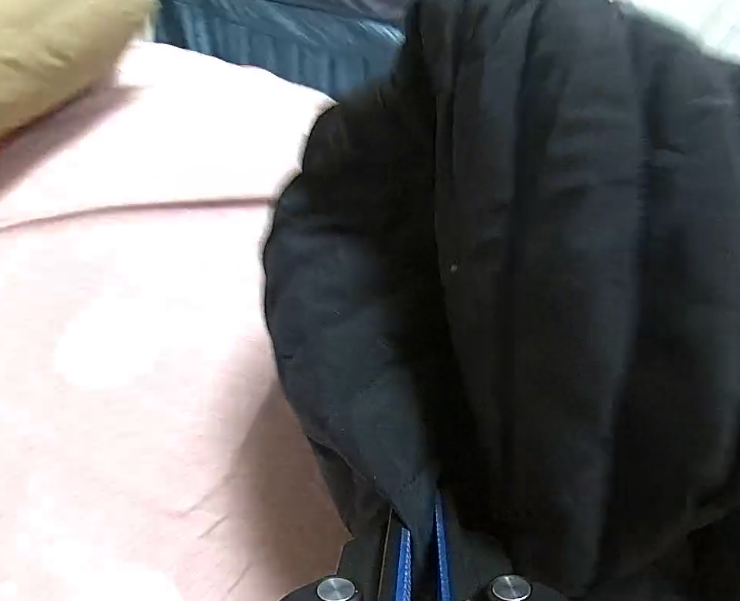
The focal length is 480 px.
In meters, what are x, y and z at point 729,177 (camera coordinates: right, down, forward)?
(0.072, -0.029, 0.075)

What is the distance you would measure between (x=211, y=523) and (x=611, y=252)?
0.788 ft

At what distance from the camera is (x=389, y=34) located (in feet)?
2.68

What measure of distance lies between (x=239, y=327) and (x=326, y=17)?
32.27 inches

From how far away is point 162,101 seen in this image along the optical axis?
418 millimetres

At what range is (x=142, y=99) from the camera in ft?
1.37

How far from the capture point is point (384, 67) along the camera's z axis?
34.55 inches

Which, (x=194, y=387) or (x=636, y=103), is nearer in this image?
(x=636, y=103)

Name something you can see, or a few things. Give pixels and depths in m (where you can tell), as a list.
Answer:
- black quilted jacket (659,317)
- pink dotted bed sheet (78,434): 0.242 m

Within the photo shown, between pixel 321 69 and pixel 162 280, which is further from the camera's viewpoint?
pixel 321 69

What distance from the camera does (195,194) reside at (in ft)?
1.17

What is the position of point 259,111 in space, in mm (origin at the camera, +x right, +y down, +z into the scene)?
(-111, -188, 436)

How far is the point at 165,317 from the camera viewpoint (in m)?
0.29

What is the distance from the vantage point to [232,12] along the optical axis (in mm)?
961

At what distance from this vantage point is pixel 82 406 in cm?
25.2

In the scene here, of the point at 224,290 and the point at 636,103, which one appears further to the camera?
the point at 224,290

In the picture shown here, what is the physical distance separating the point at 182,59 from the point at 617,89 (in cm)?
55.8

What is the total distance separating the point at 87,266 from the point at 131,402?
11.5 cm
